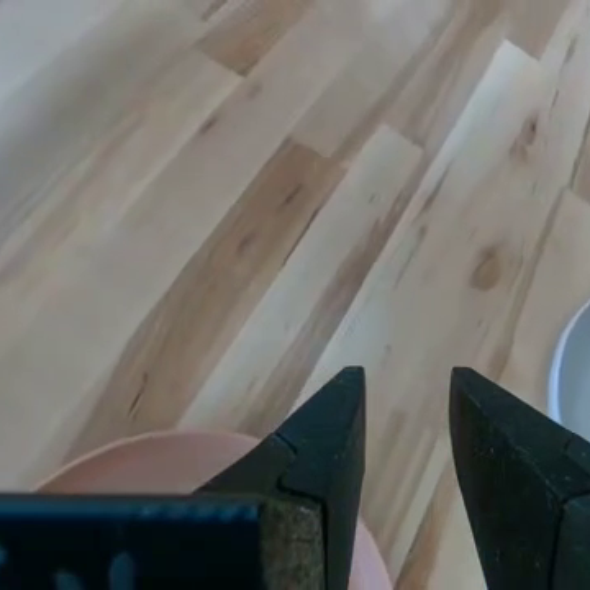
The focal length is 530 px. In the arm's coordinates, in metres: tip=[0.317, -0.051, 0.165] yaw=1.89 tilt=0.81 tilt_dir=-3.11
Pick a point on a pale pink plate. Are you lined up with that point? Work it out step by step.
Pale pink plate: at (163, 461)
Going straight down, the gripper lands at: (285, 474)
Gap right in the picture: about -0.058 m
Gap up in the picture: about 0.003 m
Picture right, in the arm's axes = (cos(yaw), sin(yaw)) = (cos(1.89), sin(1.89)) = (-0.314, 0.949)
Picture up, in the arm's axes = (-sin(yaw), cos(yaw)) = (-0.949, -0.314)
Move = gap right * picture right + gap up * picture up = -0.058 * (-0.314, 0.949) + 0.003 * (-0.949, -0.314) = (0.015, -0.056) m
New position = tip + move = (0.317, -0.051) + (0.015, -0.056) = (0.332, -0.107) m
Length of the move = sqrt(0.015^2 + (-0.056)^2) = 0.058 m
Lined up (within 0.02 m)? 0.058 >= 0.02, so no
